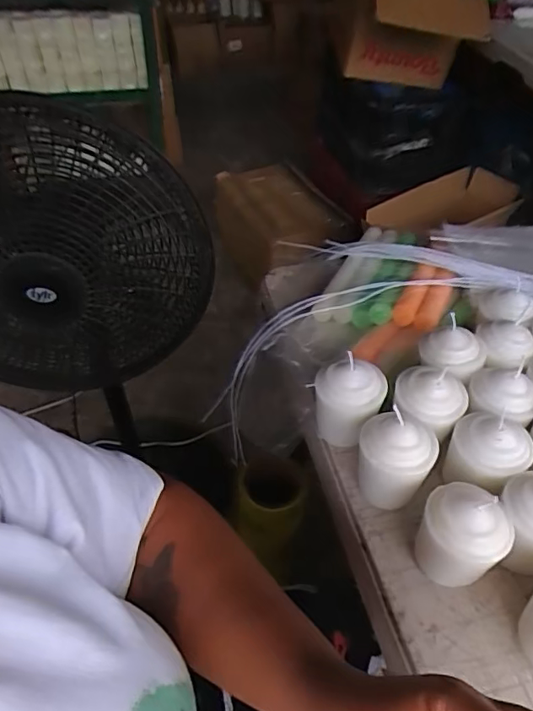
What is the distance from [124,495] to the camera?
0.328 metres

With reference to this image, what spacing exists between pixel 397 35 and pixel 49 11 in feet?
3.496

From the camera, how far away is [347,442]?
0.452m

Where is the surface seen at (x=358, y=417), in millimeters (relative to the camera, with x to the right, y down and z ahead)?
(74, 50, 421)

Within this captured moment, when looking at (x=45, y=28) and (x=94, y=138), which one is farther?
(x=45, y=28)

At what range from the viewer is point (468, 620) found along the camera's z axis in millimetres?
362

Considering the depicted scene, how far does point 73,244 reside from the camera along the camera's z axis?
64.4cm

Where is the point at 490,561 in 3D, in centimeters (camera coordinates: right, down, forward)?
(14.4, 13.3, 33.5)

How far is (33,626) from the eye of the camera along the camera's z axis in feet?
0.711

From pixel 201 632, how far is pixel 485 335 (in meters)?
0.352

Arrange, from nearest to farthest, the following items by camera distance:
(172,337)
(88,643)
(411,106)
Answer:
(88,643) → (172,337) → (411,106)

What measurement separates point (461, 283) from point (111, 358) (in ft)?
1.671

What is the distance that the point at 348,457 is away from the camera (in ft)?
1.487

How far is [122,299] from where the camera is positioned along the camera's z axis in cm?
69.9

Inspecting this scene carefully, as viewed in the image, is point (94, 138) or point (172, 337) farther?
point (172, 337)

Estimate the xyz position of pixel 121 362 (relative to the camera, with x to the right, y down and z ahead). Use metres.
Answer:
(-0.227, 0.011, 0.809)

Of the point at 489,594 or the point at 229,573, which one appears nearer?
the point at 229,573

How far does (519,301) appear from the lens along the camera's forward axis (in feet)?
1.680

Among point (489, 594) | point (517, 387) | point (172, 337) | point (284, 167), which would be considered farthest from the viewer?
point (284, 167)

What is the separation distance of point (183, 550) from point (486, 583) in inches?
8.67

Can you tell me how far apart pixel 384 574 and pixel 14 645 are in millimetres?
261

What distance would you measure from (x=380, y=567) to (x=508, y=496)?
10.6 centimetres

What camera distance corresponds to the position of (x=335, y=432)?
449 mm
